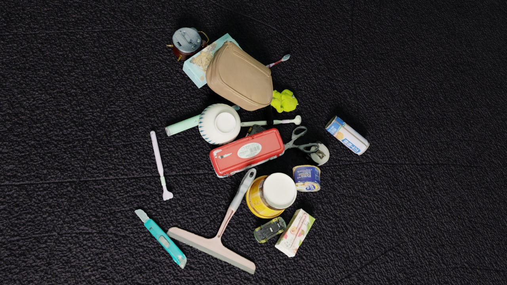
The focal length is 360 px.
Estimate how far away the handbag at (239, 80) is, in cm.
101.9
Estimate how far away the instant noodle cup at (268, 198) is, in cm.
96.0
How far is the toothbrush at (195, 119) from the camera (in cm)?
101.5
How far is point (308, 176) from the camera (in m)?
0.96
